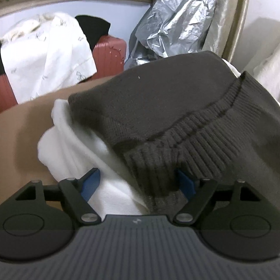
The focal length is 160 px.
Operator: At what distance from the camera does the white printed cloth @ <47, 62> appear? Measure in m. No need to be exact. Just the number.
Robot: 0.28
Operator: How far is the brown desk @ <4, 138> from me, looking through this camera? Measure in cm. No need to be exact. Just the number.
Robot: 20
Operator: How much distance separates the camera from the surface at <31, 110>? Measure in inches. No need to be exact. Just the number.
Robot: 9
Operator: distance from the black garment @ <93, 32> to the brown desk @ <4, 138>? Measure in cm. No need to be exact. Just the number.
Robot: 34
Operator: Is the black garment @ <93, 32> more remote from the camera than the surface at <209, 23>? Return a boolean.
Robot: False
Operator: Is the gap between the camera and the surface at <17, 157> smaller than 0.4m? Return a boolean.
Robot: True
